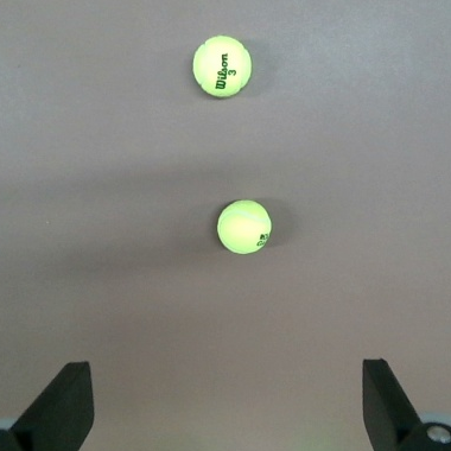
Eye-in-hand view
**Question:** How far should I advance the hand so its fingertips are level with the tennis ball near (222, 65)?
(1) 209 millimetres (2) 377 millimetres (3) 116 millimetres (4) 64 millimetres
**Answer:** 2

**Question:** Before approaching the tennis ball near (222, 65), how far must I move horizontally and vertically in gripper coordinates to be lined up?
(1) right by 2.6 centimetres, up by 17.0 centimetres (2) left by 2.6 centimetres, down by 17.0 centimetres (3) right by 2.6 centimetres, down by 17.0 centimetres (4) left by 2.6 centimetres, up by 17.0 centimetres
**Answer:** 4

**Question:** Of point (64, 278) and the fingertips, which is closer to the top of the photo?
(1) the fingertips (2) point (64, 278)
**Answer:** 2

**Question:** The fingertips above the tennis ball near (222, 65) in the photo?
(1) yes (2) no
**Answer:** 2

